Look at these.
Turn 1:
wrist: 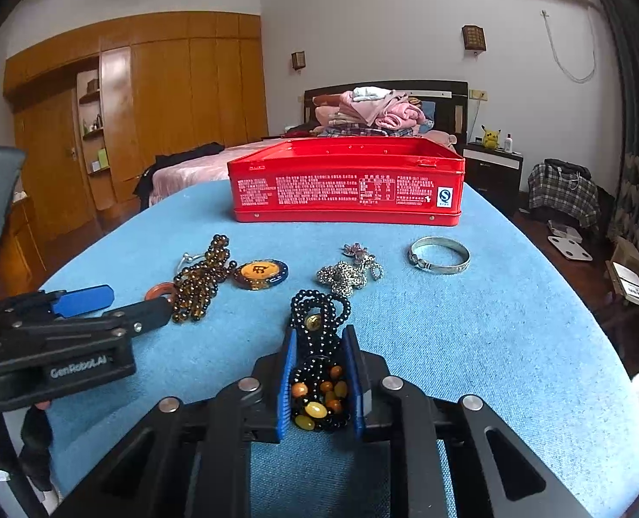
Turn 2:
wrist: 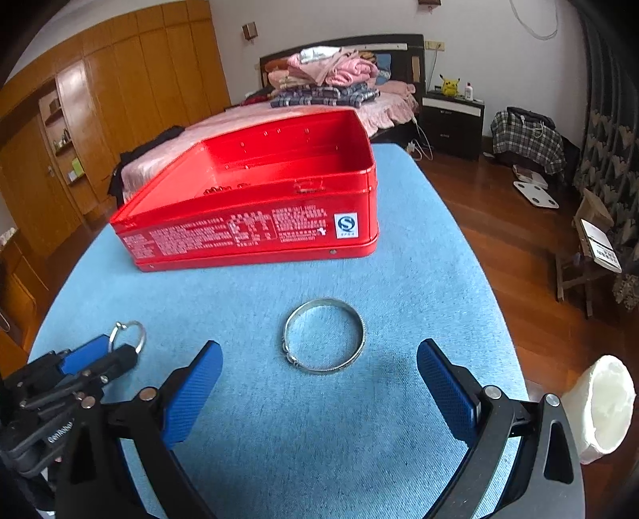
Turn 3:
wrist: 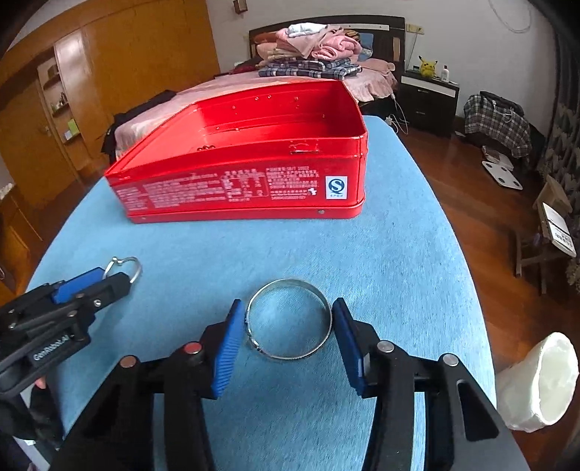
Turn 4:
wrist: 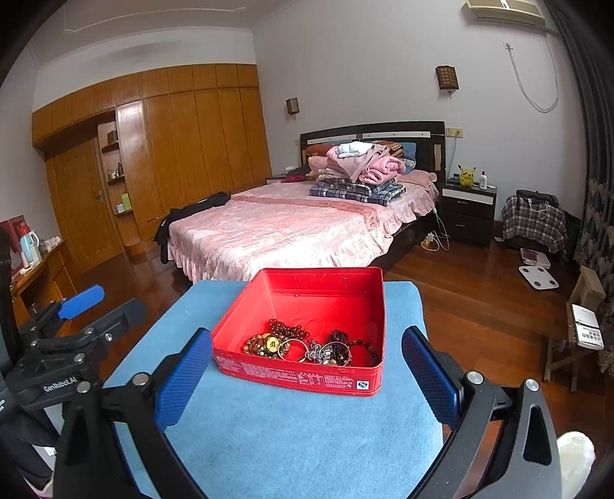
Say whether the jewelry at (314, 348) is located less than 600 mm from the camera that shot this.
yes
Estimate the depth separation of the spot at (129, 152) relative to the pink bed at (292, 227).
approximately 1027 mm
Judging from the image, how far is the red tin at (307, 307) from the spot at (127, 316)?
approximately 363 mm
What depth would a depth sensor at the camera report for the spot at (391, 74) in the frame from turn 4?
approximately 1726 mm
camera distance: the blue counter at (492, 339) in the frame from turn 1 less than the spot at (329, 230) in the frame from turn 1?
yes
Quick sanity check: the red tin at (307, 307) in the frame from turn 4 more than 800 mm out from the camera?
no
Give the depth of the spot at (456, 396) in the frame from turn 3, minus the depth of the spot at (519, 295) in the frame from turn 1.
-97 mm
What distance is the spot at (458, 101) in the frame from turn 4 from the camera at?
approximately 1425 mm
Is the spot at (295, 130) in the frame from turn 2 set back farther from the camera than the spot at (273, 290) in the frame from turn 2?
yes
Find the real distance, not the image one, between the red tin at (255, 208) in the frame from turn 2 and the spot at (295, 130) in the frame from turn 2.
approximately 221 mm
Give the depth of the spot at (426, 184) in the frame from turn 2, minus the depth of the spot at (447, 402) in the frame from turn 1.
182 mm
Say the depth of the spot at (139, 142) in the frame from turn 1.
approximately 2284 mm
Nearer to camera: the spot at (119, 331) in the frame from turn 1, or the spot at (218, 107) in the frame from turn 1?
the spot at (119, 331) in the frame from turn 1
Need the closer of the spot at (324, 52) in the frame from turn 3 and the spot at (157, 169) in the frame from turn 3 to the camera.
the spot at (157, 169) in the frame from turn 3
